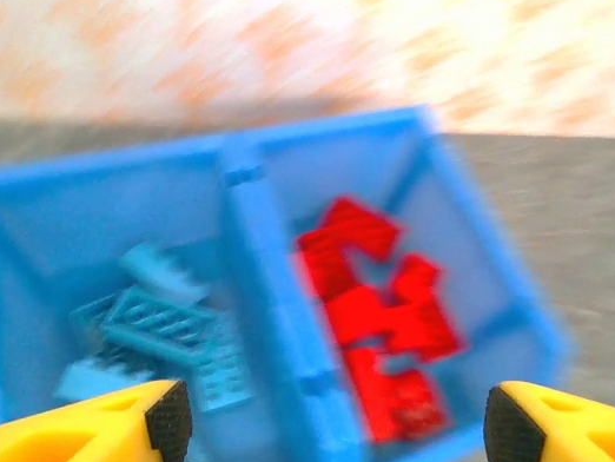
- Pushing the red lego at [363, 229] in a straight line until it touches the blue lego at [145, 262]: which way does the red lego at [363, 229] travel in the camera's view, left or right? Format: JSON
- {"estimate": "left"}
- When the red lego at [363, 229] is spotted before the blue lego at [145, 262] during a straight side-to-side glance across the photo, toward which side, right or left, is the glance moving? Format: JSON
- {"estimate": "left"}
